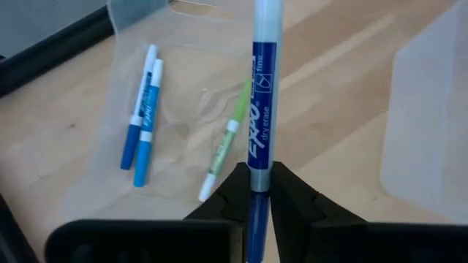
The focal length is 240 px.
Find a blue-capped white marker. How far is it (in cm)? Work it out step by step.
Pixel: (143, 155)
Edge pixels: (140, 186), (157, 59)
Size in pixels = sqrt((157 - 140)**2 + (186 - 59)**2) = 128 px
Actual size ~ 13.7 cm
Distance = focal length * actual size / size in pixels = 240 * 13.7 / 128 = 25.7 cm
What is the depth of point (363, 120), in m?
0.264
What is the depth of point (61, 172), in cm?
25.0
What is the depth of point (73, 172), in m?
0.250
